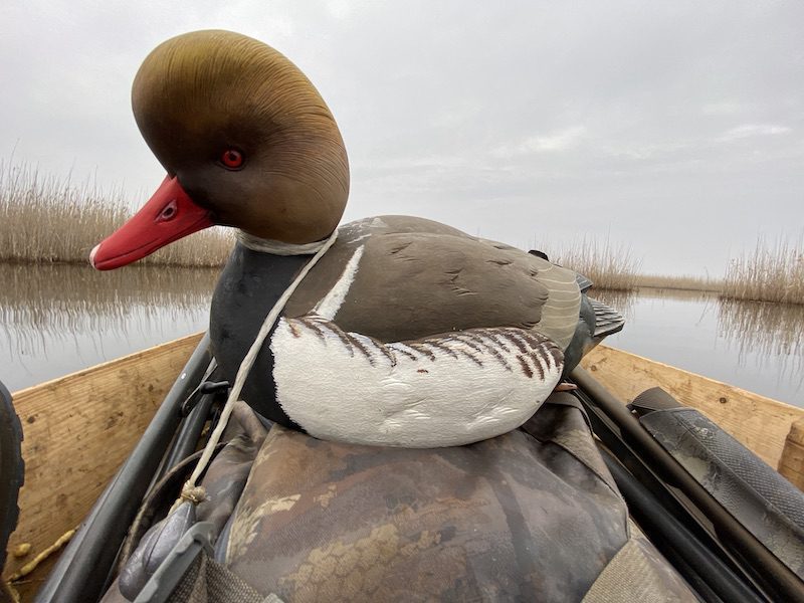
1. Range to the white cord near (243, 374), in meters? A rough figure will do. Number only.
0.27
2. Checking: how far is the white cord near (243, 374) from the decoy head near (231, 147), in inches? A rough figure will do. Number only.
5
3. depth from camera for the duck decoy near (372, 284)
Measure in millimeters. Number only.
268
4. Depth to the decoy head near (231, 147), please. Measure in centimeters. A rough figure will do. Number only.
25
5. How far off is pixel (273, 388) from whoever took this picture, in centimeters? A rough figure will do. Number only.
27
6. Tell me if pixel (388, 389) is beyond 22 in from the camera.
No.
